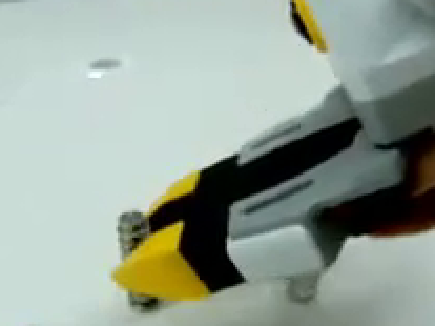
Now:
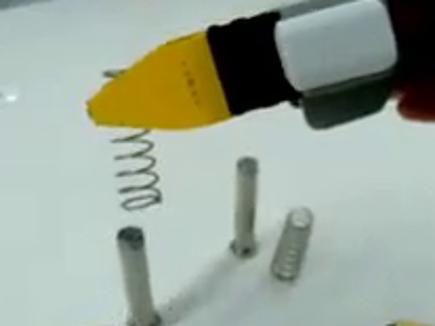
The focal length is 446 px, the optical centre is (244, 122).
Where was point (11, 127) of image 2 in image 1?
[132, 92]
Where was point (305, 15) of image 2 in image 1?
moved
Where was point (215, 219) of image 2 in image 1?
hidden
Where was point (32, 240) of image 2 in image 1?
[162, 184]
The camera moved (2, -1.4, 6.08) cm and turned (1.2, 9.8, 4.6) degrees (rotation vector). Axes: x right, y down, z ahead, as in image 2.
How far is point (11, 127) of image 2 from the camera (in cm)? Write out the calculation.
Same point in image 1: (132, 92)
Lens distortion: too large to triangulate
Depth ≈ 37.9 cm
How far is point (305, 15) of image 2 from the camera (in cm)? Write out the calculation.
Same point in image 1: it moved, so can't triangulate
Depth ≈ 11.6 cm
